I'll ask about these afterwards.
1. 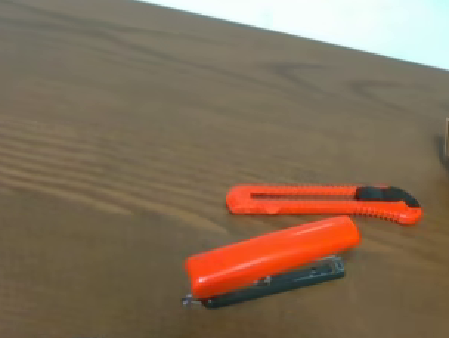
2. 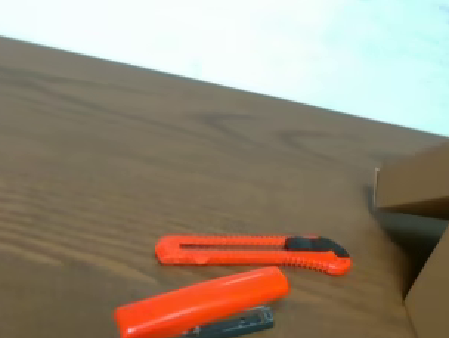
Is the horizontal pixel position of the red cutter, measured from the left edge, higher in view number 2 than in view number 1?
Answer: No.
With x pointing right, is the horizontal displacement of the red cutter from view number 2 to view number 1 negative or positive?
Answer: Positive.
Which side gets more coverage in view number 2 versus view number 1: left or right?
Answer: Right.
